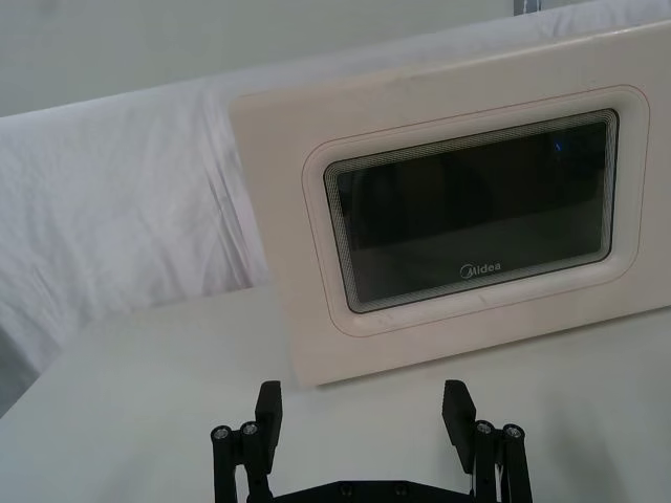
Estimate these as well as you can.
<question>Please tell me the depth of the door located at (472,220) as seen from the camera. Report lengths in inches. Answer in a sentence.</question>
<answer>The range from the camera to the door located at (472,220) is 12.9 in.</answer>
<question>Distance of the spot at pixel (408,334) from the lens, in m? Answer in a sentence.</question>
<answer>The range from the camera to the spot at pixel (408,334) is 0.353 m.</answer>
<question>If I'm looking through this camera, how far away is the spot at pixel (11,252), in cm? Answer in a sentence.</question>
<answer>Relative to the camera, the spot at pixel (11,252) sits at a depth of 64.6 cm.</answer>
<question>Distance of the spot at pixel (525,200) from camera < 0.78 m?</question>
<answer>yep</answer>
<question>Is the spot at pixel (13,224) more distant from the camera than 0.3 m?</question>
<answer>yep</answer>
